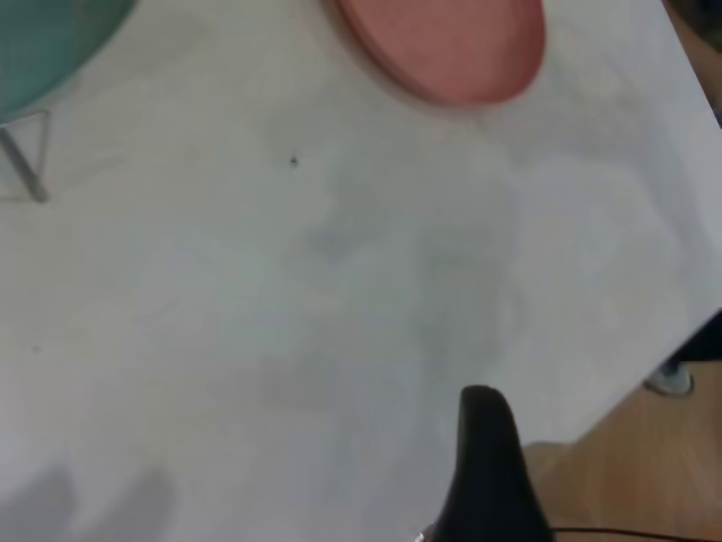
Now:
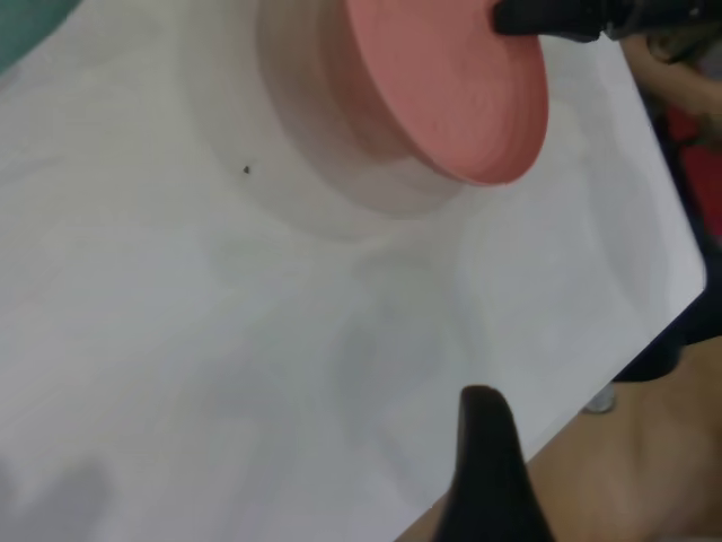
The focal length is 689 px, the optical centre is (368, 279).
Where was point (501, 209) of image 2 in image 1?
[548, 187]
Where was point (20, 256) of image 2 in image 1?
[89, 249]
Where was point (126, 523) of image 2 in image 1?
[192, 489]
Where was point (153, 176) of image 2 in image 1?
[205, 171]
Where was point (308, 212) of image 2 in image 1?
[352, 198]
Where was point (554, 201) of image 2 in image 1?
[604, 177]
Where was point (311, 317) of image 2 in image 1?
[359, 298]
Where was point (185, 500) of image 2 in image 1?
[245, 469]
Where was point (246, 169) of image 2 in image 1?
[292, 160]
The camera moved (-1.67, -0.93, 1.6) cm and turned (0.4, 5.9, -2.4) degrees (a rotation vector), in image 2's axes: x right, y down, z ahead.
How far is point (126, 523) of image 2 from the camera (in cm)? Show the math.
In image 1: (192, 489)
Lens distortion: small
Without the rotation = (192, 489) rotated by (-0.4, -5.9, 2.4) degrees = (104, 492)
Disparity in y = 492 - 523 = -31 px
Pixels from centre = 492 - 279 = 213 px
Depth = (focal length × move down - pixels from centre × move ahead) / disparity = (689 × (-0.93) - 213 × 1.6) / (-31) = (-640.77 - 340.8) / (-31) = -981.57 / (-31) = 31.7 cm
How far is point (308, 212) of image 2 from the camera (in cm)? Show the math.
In image 1: (352, 198)
Lens distortion: small
Without the rotation = (352, 198) rotated by (-0.4, -5.9, 2.4) degrees = (284, 200)
Disparity in x = 284 - 308 = -24 px
Pixels from centre = 284 - 368 = -84 px
Depth = (focal length × move right - pixels from centre × move ahead) / disparity = (689 × (-1.67) - (-84) × 1.6) / (-24) = (-1150.63 - (-134.4)) / (-24) = -1016.23 / (-24) = 42.3 cm
